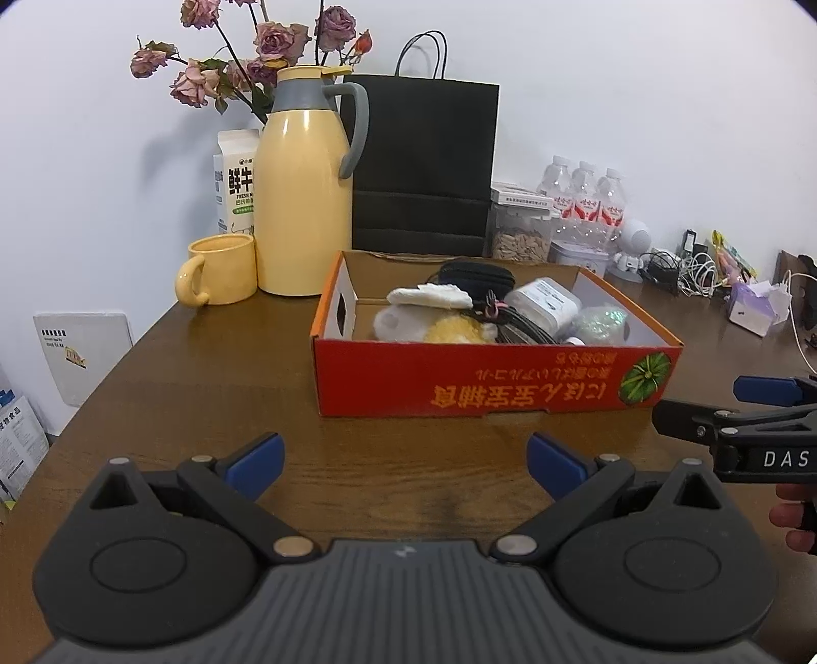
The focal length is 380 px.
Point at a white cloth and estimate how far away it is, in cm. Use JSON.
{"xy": [429, 297], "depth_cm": 32.3}
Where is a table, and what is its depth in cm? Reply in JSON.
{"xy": [215, 409], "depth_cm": 28.9}
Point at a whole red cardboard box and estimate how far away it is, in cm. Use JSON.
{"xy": [490, 381], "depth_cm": 28.1}
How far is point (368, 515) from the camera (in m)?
0.215
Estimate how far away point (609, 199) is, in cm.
66.2
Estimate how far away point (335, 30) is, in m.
0.388
